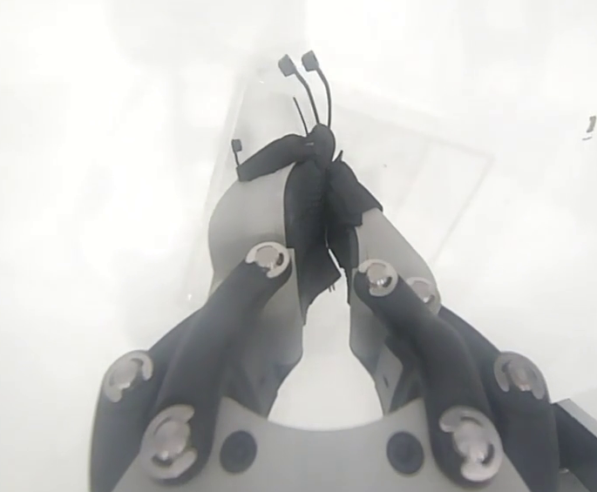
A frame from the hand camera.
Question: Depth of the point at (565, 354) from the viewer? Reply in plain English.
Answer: From the viewpoint of this photo, the point at (565, 354) is 10 in away.

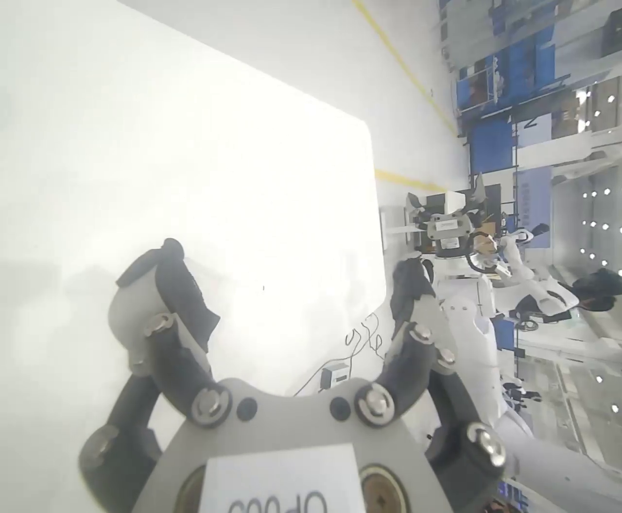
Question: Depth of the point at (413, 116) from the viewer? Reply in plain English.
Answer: From the viewpoint of this photo, the point at (413, 116) is 115 in away.

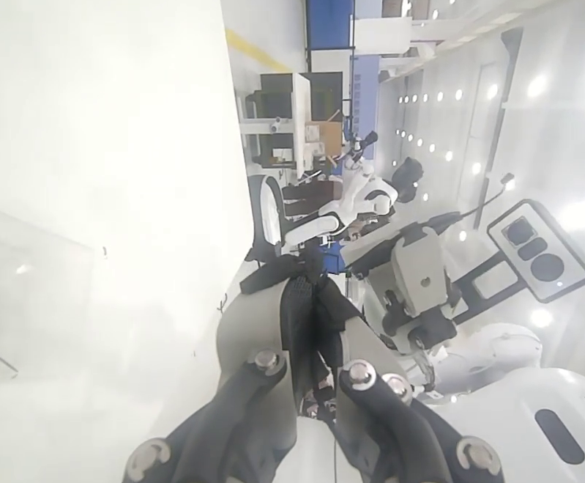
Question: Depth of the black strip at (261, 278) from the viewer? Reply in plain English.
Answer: From the viewpoint of this photo, the black strip at (261, 278) is 5 in away.

